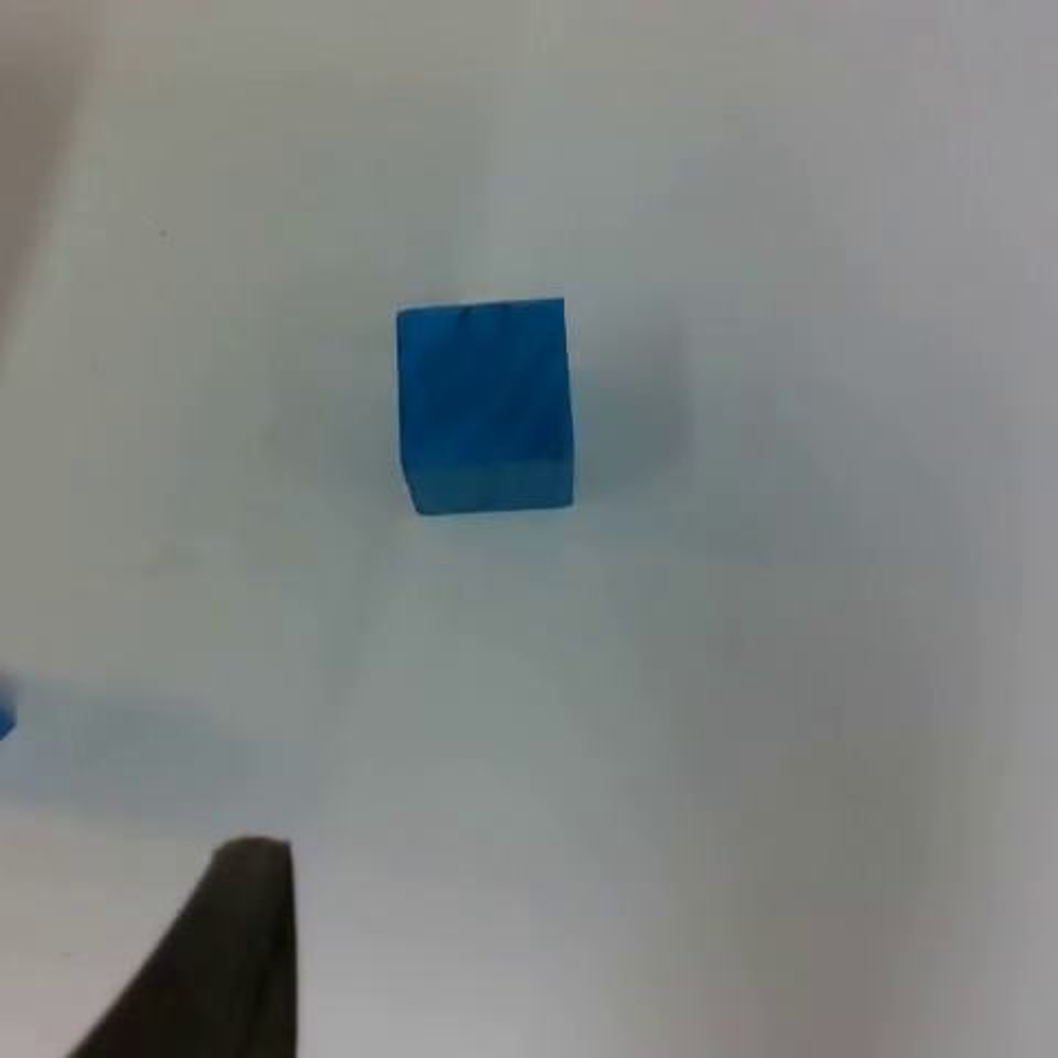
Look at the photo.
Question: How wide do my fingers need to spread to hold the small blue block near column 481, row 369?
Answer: 2 inches.

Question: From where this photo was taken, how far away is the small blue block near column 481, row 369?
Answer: 15 inches.

